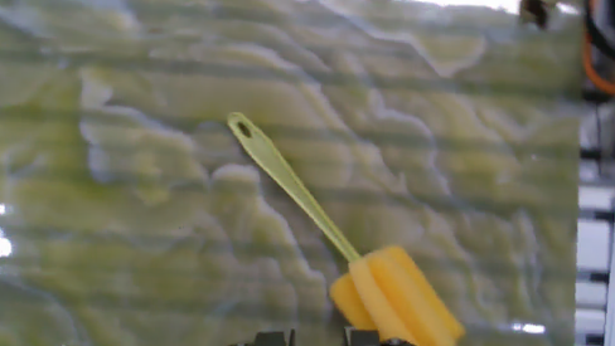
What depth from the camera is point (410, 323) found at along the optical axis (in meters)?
0.321

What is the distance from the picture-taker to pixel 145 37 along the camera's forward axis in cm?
39.6

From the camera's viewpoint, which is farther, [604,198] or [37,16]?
[37,16]

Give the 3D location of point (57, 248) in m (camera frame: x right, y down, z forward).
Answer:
(-0.162, 0.049, 0.377)

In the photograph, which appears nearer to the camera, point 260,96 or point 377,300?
point 377,300

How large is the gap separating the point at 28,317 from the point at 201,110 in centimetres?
17.3

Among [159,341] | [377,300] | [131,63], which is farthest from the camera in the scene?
[131,63]

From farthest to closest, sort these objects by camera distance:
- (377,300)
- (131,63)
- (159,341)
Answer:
1. (131,63)
2. (159,341)
3. (377,300)

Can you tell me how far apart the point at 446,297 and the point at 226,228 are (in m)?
0.151

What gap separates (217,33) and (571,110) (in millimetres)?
247

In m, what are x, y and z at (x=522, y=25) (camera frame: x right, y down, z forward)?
(0.148, -0.102, 0.391)

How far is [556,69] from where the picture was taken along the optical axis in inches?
15.19

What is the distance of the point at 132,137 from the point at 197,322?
0.425 ft

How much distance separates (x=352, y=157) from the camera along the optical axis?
38.1 cm

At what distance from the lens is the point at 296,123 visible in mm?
385

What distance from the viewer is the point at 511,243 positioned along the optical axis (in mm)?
370

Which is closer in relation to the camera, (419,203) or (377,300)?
(377,300)

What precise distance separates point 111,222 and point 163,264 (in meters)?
0.044

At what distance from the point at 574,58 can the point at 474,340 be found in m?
0.202

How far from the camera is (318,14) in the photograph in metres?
0.395

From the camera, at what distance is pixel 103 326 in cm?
36.9

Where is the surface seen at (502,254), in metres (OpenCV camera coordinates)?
(0.128, 0.054, 0.370)

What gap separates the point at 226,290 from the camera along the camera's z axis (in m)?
0.370
